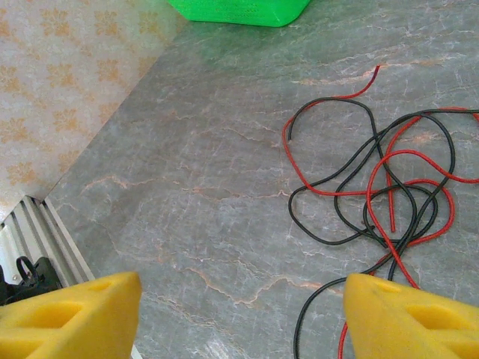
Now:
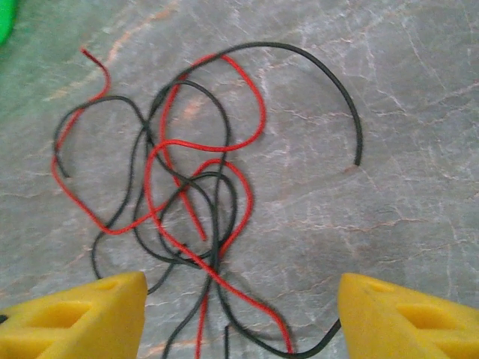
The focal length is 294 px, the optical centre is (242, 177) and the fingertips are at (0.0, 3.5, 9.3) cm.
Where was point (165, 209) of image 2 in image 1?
[372, 196]
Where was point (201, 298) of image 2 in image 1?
[374, 269]
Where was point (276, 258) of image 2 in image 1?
[454, 272]
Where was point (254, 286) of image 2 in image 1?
[423, 282]
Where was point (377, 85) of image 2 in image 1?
out of view
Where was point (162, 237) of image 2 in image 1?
[367, 213]
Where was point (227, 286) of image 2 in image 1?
[405, 271]
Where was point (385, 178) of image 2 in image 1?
out of view
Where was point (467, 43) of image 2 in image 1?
out of view
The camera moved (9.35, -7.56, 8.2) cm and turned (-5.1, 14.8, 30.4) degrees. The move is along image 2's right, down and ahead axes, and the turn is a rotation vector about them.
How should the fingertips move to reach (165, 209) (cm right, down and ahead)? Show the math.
Same point in image 1: (372, 196)
Lens distortion: small
Without the rotation = (372, 196) rotated by (5.1, -14.8, -30.4) degrees = (278, 125)
Parallax in x = 278 - 165 = 113 px
Pixels from centre = 278 - 242 = 36 px
Depth = (focal length * move right - pixels from centre * move ahead) / parallax = (294 * 9.35 - 36 * 8.2) / 113 = (2748.9 - 295.2) / 113 = 2453.7 / 113 = 21.7 cm
Right of the camera = (x - centre x) * depth / focal length = (165 - 242) * 21.7 / 294 = -5.7 cm
Down from the camera = (y - centre y) * depth / focal length = (209 - 177) * 21.7 / 294 = 2.4 cm
From the fingertips = (right, down, depth) - fingertips = (-5.7, 2.4, 21.7) - (0.0, 3.5, 9.3) = (-5.7, -1.1, 12.4) cm
Is that point where the fingertips would close? no
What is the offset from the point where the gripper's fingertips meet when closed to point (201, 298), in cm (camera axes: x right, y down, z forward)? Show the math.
Same point in image 1: (374, 269)
Lens distortion: small
Without the rotation = (374, 269) rotated by (5.1, -14.8, -30.4) degrees = (311, 183)
Parallax in y = 183 - 298 = -115 px
Pixels from centre = 183 - 177 = 6 px
Depth = (focal length * move down - pixels from centre * move ahead) / parallax = (294 * (-7.56) - 6 * 8.2) / (-115) = (-2222.64 - 49.2) / (-115) = -2271.84 / (-115) = 19.8 cm
Right of the camera = (x - centre x) * depth / focal length = (201 - 242) * 19.8 / 294 = -2.8 cm
Down from the camera = (y - centre y) * depth / focal length = (298 - 177) * 19.8 / 294 = 8.1 cm
From the fingertips = (right, down, depth) - fingertips = (-2.8, 8.1, 19.8) - (0.0, 3.5, 9.3) = (-2.8, 4.6, 10.5) cm
Is that point where the fingertips would close? no
